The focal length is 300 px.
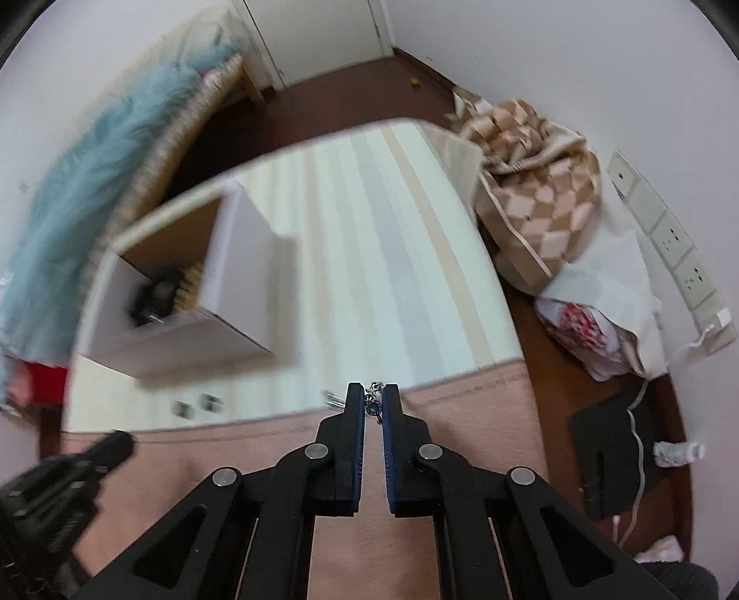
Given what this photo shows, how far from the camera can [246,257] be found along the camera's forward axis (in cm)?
20.3

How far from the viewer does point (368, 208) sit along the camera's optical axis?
0.255m

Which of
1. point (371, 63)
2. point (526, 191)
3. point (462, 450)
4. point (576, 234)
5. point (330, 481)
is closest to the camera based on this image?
point (330, 481)

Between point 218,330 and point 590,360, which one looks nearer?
point 218,330

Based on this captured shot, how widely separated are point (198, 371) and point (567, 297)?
0.563 m

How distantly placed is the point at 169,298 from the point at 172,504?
19.3 centimetres

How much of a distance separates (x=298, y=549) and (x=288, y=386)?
0.524 ft

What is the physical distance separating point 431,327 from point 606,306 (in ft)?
1.322

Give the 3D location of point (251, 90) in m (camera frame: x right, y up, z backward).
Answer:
(-0.853, 1.535, -1.649)

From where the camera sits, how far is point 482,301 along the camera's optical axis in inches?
7.48

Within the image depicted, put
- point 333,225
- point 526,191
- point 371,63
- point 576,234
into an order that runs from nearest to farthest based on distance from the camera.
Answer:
1. point 333,225
2. point 576,234
3. point 526,191
4. point 371,63

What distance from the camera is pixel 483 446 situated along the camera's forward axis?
147 mm

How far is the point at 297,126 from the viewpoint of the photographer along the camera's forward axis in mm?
1327

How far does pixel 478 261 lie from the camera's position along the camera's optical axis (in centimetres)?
20.6

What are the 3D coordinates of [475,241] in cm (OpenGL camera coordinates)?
(8.1, 4.5, -21.5)

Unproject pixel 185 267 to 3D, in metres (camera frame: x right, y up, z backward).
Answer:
(-0.194, 0.037, -0.273)

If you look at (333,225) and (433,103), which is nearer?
(333,225)

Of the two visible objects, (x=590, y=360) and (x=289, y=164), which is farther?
(x=590, y=360)

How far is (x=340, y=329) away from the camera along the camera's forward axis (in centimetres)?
20.4

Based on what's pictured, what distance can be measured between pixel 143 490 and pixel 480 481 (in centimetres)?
29.0

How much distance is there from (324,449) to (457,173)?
376 millimetres

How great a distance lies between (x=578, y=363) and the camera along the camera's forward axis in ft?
1.719

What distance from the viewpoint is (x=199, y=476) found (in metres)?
0.171
